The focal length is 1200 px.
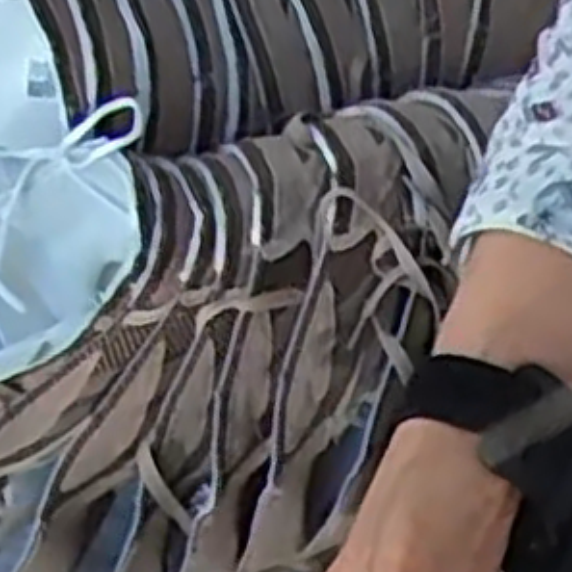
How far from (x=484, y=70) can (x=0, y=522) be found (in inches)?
15.82

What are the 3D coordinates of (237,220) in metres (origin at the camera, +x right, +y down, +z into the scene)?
(-0.024, -0.032, 0.604)

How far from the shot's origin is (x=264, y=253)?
0.60m

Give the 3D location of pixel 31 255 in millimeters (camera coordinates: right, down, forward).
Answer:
(-147, -17, 704)

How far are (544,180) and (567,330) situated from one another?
0.05 metres

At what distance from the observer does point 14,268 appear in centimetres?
70.6

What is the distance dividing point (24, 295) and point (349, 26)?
0.26 metres

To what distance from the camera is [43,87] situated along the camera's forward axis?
76.8 cm

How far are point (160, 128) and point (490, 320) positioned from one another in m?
0.39

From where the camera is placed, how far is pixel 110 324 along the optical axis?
567 millimetres

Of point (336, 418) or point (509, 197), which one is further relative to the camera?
point (336, 418)

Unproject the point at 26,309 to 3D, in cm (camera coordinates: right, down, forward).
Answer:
(-15.2, 1.4, 71.0)

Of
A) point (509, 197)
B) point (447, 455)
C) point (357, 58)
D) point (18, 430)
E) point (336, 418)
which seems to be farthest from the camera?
point (357, 58)

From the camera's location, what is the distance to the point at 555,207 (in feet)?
1.17

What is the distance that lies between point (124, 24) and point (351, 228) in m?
0.20

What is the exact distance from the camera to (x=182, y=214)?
0.60 meters

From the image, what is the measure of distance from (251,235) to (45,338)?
0.536 feet

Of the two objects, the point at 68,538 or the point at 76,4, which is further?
the point at 76,4

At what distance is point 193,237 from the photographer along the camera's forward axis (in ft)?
1.95

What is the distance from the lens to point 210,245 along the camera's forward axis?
0.60 metres

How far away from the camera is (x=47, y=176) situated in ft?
2.27

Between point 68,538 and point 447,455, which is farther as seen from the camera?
point 68,538

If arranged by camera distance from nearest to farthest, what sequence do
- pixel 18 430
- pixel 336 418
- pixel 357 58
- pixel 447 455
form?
pixel 447 455 < pixel 18 430 < pixel 336 418 < pixel 357 58
